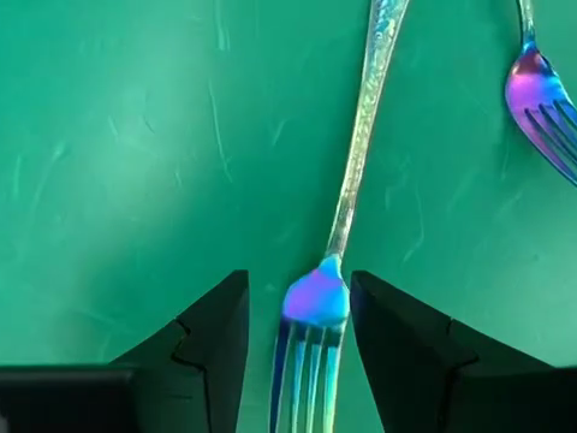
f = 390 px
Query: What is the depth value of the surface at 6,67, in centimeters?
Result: 12.5
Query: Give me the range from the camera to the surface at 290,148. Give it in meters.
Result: 0.143
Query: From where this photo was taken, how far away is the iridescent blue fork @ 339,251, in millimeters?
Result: 146
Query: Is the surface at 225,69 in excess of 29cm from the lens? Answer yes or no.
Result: no
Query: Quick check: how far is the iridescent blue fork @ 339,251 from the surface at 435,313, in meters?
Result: 0.068
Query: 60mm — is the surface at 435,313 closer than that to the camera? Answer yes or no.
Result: no
